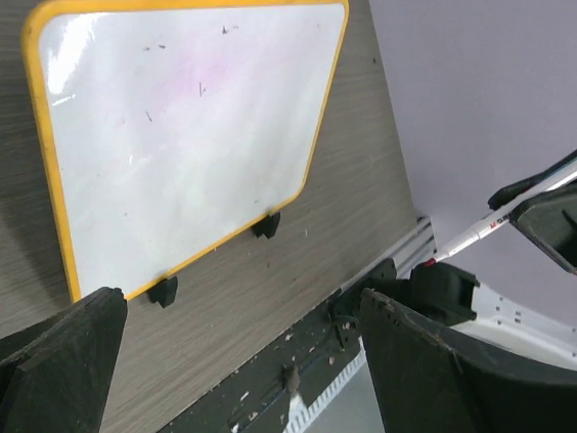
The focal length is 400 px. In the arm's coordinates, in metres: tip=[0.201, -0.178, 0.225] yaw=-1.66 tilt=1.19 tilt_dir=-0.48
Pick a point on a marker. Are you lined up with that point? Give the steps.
Marker: at (452, 248)
Going straight down, the gripper lands at: (47, 303)
Offset right in the picture ≈ 0.161 m
Offset up in the picture ≈ 0.033 m
Picture right, in the arm's axes = (cos(yaw), sin(yaw)) = (cos(-1.66), sin(-1.66)) = (-0.089, -0.996)
Picture up, in the arm's axes = (-sin(yaw), cos(yaw)) = (0.996, -0.089)
Move = offset right × picture right + offset up × picture up = 0.161 × (-0.089, -0.996) + 0.033 × (0.996, -0.089) = (0.019, -0.163) m
New position = tip + move = (0.201, -0.178) + (0.019, -0.163) = (0.220, -0.341) m
Length of the move = √(0.019² + (-0.163)²) = 0.164 m
Lined up (within 0.02 m)? 0.164 ≥ 0.02, so no
